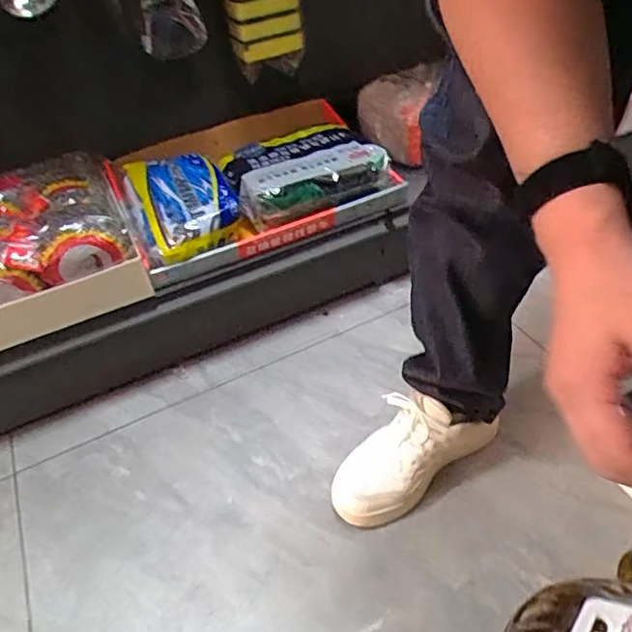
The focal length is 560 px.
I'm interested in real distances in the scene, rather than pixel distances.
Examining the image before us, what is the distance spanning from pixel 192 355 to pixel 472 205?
1.808 feet

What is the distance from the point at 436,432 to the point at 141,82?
879 millimetres

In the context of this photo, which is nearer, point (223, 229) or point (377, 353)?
point (223, 229)

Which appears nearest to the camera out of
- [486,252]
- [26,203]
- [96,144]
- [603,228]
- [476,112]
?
[603,228]

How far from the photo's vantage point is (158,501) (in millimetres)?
724

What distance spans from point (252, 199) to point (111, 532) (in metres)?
0.49

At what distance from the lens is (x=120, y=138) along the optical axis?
1020mm

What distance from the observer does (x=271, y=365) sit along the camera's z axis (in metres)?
0.88

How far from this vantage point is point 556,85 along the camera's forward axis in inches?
12.14

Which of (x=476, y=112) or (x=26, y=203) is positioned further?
(x=26, y=203)

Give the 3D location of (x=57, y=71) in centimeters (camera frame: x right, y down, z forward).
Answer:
(-40.9, -38.8, 88.0)

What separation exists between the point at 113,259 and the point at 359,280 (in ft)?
1.38

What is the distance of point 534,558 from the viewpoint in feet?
2.08

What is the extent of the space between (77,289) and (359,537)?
0.47 metres

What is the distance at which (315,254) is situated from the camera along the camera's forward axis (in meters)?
0.87

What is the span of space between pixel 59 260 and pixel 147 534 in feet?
1.20

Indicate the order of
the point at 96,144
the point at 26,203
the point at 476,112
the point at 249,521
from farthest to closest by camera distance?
the point at 96,144 → the point at 26,203 → the point at 249,521 → the point at 476,112

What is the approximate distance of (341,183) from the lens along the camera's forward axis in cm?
84.3

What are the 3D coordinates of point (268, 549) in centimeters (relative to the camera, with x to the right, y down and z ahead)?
(-5.8, 28.1, 67.0)

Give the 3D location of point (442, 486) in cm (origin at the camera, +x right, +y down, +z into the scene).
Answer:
(16.1, 21.8, 70.9)

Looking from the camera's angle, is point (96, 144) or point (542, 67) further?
point (96, 144)

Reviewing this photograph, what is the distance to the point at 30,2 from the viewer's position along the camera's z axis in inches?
26.72

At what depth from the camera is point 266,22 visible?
0.85 m
